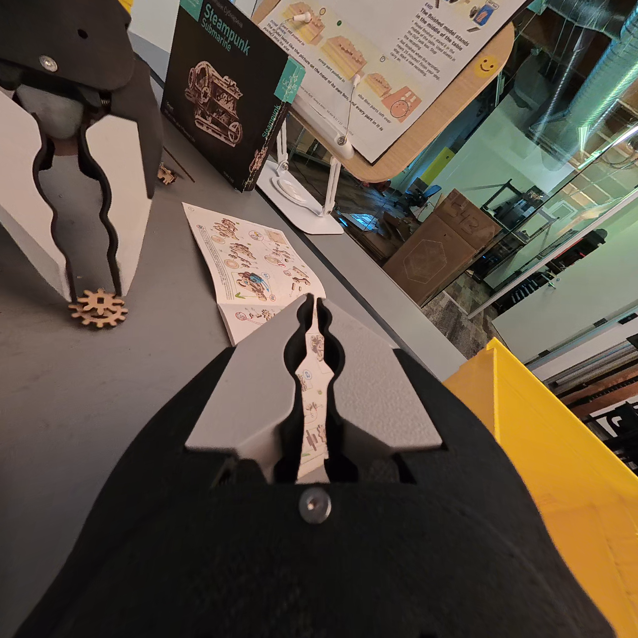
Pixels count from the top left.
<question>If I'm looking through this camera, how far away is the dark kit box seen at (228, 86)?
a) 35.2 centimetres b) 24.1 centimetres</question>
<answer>a)</answer>
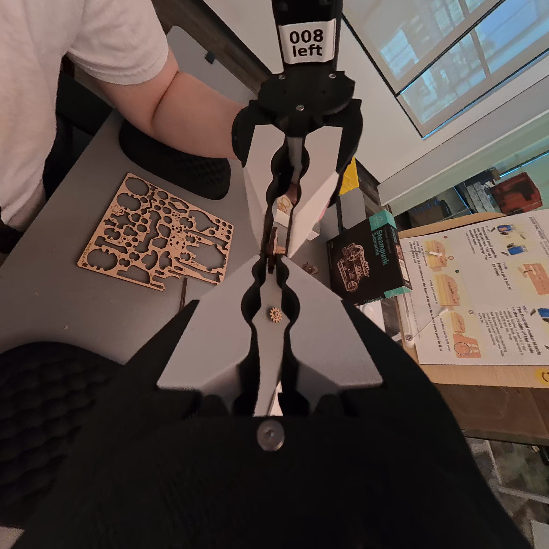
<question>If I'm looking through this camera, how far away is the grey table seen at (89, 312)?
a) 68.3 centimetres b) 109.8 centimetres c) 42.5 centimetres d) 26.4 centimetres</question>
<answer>d)</answer>
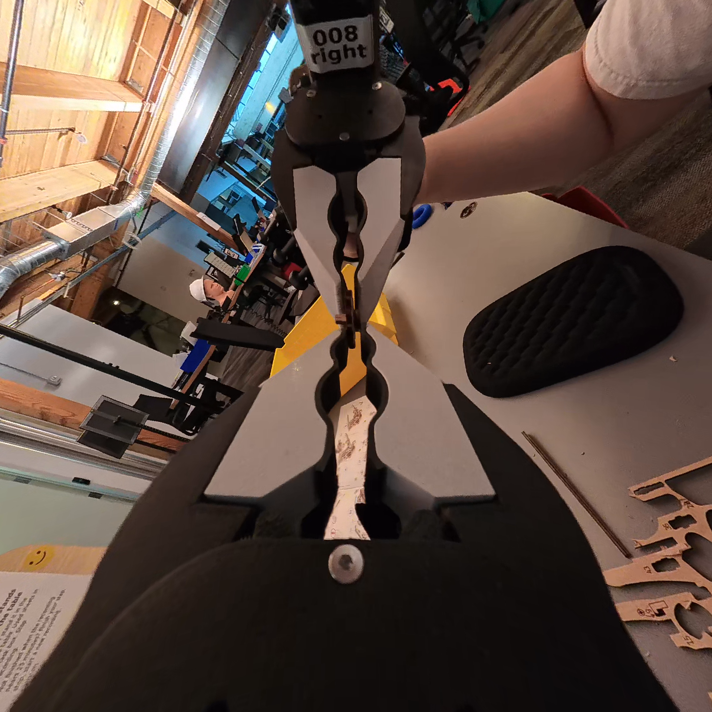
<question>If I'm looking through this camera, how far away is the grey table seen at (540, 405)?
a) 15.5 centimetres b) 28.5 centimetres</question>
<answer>b)</answer>
